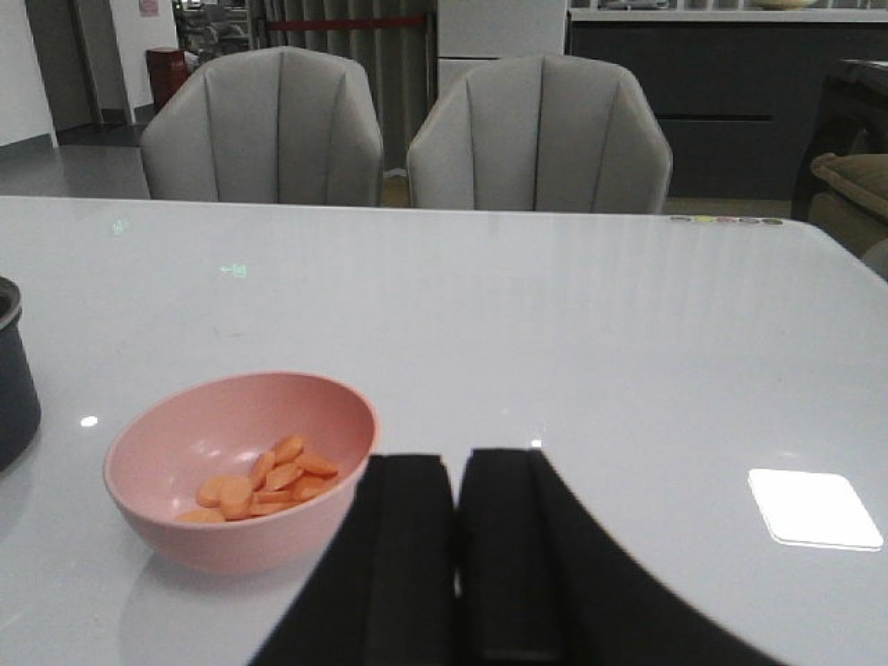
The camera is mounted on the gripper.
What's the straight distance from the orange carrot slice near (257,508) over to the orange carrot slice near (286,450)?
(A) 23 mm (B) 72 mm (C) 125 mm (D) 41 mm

D

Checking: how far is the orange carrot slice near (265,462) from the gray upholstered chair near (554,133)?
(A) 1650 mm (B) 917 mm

B

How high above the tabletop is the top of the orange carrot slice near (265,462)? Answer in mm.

22 mm

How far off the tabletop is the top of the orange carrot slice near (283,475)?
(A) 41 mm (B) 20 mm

B

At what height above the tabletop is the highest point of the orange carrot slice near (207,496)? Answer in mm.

17 mm

